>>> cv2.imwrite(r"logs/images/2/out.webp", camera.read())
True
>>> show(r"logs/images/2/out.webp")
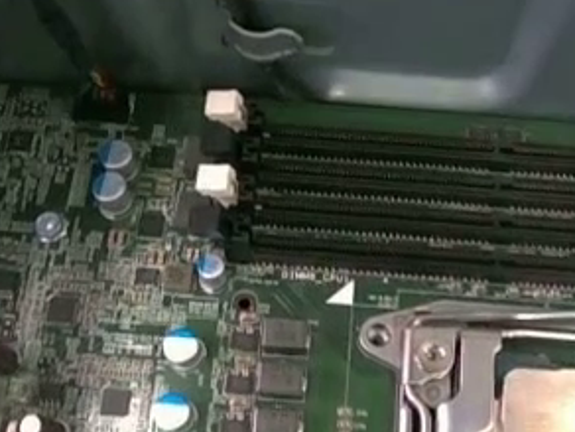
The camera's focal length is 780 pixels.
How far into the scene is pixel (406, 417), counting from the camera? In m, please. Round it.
0.17 m.
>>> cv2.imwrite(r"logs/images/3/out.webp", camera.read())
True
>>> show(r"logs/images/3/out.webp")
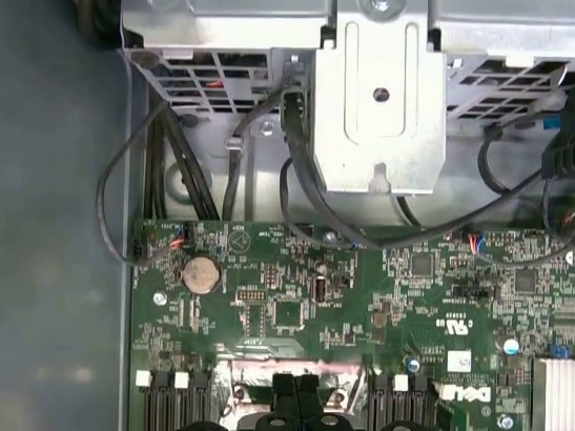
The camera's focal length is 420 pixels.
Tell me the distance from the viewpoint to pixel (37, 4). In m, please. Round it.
0.14 m.
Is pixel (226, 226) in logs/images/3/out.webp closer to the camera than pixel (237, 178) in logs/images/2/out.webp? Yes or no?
No.
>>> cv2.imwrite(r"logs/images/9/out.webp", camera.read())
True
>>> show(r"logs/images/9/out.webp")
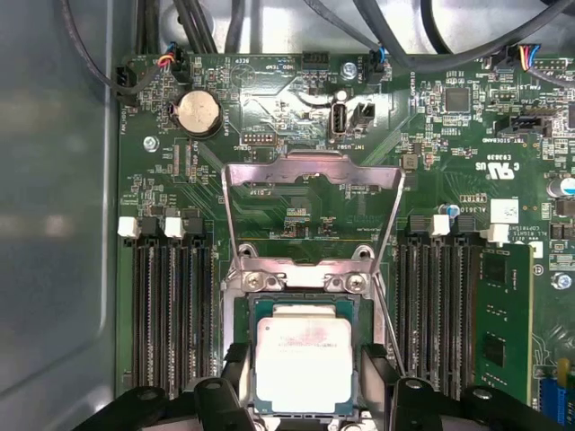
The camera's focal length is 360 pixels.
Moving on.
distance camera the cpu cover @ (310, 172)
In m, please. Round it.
0.17 m.
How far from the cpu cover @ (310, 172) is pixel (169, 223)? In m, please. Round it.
0.07 m.
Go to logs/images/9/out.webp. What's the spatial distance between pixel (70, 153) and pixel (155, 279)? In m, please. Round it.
0.07 m.
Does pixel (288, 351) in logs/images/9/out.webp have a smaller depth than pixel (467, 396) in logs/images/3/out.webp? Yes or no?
Yes.
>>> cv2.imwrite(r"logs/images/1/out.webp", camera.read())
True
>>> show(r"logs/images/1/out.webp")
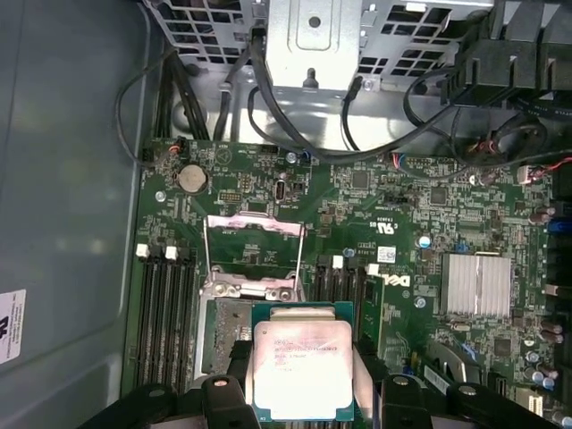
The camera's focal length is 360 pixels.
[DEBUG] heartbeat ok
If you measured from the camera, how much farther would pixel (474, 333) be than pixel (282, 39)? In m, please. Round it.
0.07 m.
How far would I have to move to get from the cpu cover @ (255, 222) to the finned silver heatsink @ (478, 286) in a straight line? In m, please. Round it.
0.16 m.
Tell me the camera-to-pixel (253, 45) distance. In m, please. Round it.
0.20 m.
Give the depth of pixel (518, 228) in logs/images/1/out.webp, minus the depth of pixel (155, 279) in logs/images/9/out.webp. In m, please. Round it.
0.09 m.
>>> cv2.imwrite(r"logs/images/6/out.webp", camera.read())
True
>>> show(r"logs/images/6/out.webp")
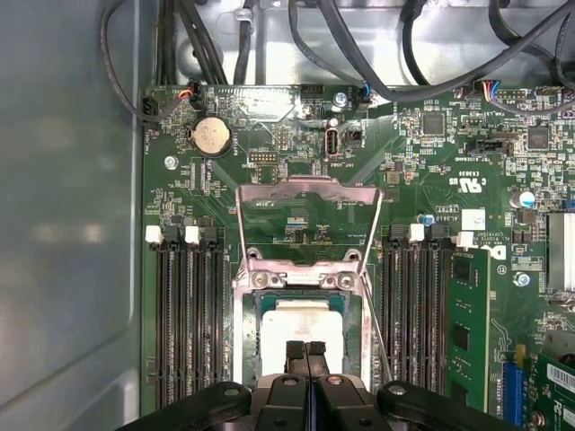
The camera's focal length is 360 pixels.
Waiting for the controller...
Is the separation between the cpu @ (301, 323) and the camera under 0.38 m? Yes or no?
Yes.
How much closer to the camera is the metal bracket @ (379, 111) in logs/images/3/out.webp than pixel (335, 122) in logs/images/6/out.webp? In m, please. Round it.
0.03 m.
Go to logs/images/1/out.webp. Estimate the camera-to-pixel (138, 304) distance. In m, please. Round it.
0.26 m.
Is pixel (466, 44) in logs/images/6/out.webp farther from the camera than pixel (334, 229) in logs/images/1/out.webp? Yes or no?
No.
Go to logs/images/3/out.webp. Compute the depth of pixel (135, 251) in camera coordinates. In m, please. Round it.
0.22 m.
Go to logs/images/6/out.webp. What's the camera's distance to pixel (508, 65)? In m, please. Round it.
0.21 m.
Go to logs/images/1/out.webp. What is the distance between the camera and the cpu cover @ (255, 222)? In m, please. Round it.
0.25 m.
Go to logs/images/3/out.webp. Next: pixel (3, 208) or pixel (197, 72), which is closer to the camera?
Pixel (3, 208).
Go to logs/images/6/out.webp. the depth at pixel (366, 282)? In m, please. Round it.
0.20 m.
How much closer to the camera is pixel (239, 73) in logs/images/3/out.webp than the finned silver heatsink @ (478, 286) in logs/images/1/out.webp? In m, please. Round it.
0.06 m.
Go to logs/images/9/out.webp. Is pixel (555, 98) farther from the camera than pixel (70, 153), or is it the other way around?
Pixel (555, 98).
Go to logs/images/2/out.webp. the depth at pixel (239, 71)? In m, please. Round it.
0.20 m.
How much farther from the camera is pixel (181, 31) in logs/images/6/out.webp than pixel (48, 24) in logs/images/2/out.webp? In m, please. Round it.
0.04 m.
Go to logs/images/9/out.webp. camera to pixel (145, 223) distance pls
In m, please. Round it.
0.16 m.
